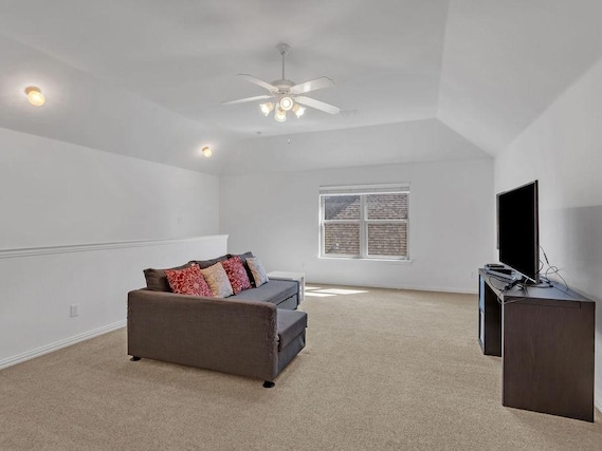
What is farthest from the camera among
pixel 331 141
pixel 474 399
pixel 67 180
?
pixel 331 141

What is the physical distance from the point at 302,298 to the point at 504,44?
151 inches

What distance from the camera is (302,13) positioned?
7.47 ft

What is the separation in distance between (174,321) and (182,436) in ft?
3.43

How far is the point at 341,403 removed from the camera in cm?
230

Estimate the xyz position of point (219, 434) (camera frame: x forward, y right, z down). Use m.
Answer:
(1.98, -0.48, 1.24)

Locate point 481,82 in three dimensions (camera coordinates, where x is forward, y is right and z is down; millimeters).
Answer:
(3045, 1655, -1306)

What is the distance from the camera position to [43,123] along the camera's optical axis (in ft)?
11.1

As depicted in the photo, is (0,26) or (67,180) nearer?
(0,26)

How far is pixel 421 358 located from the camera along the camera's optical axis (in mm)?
3049

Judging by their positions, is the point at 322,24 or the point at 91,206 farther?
the point at 91,206

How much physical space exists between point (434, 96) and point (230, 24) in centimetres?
251

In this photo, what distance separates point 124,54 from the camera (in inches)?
111

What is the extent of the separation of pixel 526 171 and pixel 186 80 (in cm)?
378

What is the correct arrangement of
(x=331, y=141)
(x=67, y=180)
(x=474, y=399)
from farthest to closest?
(x=331, y=141) > (x=67, y=180) > (x=474, y=399)

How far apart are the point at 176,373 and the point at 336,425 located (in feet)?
4.70

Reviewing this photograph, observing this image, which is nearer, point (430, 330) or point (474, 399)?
point (474, 399)

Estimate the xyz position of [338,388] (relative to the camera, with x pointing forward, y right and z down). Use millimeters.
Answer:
(2518, 280, 1231)

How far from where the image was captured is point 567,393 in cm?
214

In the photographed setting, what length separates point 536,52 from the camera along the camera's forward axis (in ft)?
7.57

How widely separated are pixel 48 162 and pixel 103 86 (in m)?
1.04

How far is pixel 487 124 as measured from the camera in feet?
13.3

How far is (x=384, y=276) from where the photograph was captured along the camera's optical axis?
20.1ft
